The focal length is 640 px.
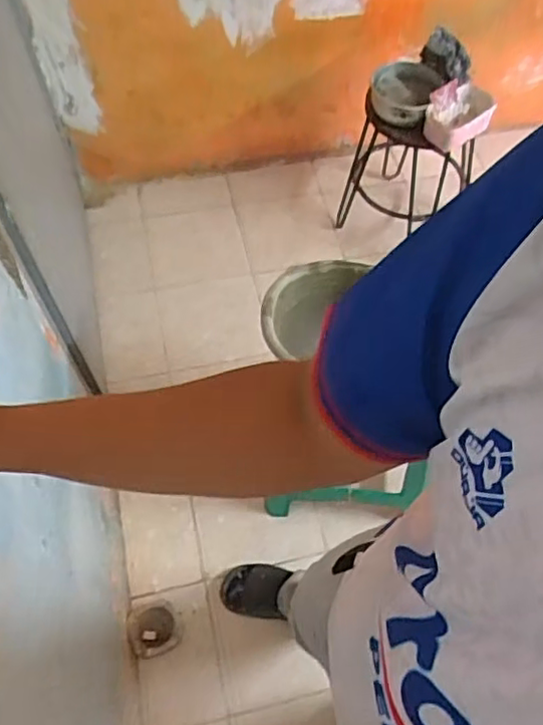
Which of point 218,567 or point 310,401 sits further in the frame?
point 218,567

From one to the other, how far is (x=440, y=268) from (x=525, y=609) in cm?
17.7

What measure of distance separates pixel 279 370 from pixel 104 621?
39.61 inches

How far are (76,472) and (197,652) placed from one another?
3.689 feet

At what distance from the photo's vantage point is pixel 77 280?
199.3 centimetres

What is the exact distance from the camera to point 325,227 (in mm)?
2104

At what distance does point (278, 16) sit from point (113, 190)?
825 mm

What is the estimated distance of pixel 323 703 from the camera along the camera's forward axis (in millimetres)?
1343

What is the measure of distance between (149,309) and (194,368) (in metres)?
0.24

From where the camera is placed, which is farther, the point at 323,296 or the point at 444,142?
the point at 444,142

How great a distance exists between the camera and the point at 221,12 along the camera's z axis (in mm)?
1888

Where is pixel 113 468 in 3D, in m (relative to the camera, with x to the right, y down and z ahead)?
(-0.110, 0.075, 0.455)

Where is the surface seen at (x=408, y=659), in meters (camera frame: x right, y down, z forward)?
(0.074, 0.162, 0.334)

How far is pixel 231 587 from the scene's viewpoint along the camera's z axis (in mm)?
1480

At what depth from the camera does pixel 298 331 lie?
1196 millimetres

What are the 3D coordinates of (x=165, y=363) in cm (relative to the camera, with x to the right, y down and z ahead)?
(-33.4, 0.6, 206.7)

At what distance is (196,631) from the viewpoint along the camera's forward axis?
4.733ft

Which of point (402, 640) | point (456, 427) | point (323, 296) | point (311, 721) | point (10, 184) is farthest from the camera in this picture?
point (10, 184)

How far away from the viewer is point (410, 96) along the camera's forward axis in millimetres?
1646

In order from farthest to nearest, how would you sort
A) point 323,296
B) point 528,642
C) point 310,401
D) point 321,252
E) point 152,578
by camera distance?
point 321,252 > point 152,578 > point 323,296 > point 310,401 > point 528,642

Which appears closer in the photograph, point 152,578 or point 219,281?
point 152,578

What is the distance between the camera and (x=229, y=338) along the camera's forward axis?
209.1 cm

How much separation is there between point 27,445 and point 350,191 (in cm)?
170.3
